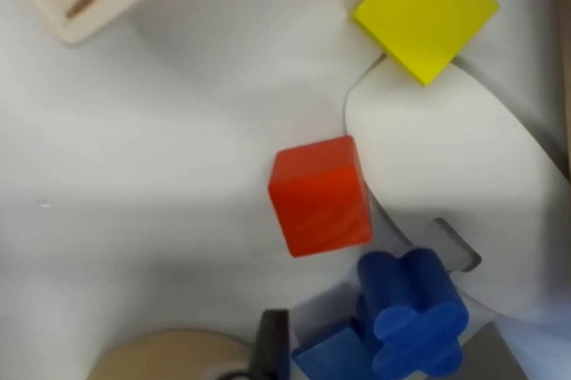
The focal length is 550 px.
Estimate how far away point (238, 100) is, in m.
0.19
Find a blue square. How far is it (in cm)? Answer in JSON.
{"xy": [339, 367], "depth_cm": 22.7}
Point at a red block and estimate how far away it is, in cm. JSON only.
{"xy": [324, 207], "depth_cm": 17.7}
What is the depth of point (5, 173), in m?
0.19
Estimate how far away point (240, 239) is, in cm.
21.3
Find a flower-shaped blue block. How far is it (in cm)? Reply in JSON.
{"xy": [420, 343], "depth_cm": 19.4}
